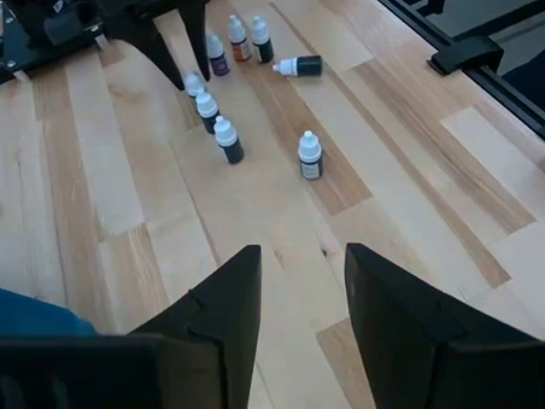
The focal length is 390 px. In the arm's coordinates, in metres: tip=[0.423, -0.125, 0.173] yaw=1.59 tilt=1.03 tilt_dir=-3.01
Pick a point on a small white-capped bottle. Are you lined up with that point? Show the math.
Small white-capped bottle: pixel (309, 151)
Going straight down, the gripper lands at: (341, 393)
Error right in the picture ≈ -0.003 m
Error up in the picture ≈ 0.160 m
Picture right, in the arm's axes = (cos(yaw), sin(yaw)) = (cos(1.59), sin(1.59)) = (-0.019, 1.000)
Picture up, in the arm's axes = (-sin(yaw), cos(yaw)) = (-1.000, -0.019)
Move = error right * picture right + error up * picture up = -0.003 * (-0.019, 1.000) + 0.160 * (-1.000, -0.019) = (-0.160, -0.006) m
New position = tip + move = (0.423, -0.125) + (-0.160, -0.006) = (0.263, -0.131) m
Length of the move = sqrt((-0.160)^2 + (-0.006)^2) = 0.160 m
Lined up (within 0.02 m)? 0.160 >= 0.02, so no
